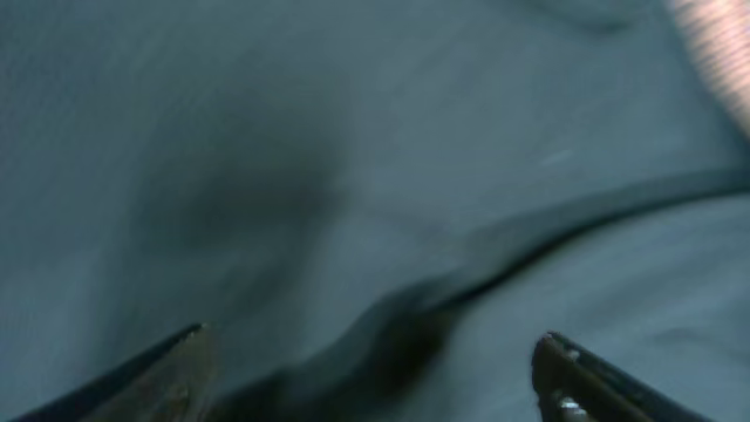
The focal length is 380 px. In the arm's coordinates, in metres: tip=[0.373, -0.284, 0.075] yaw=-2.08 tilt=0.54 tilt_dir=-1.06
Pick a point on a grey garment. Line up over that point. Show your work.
Grey garment: pixel (272, 154)
Where the gripper would land: (319, 285)
Gap right in the picture: about -0.021 m
Gap up in the picture: about 0.059 m
Picture right, in the arm's axes = (cos(yaw), sin(yaw)) = (cos(-2.08), sin(-2.08)) = (-0.487, -0.873)
Picture up, in the arm's axes = (-sin(yaw), cos(yaw)) = (0.873, -0.487)
Move = gap right * picture right + gap up * picture up = -0.021 * (-0.487, -0.873) + 0.059 * (0.873, -0.487) = (0.062, -0.010) m
New position = tip + move = (0.373, -0.284) + (0.062, -0.010) = (0.435, -0.294) m
Length of the move = sqrt(0.062^2 + (-0.010)^2) = 0.063 m
Already lined up (within 0.02 m)? 0.063 >= 0.02, so no
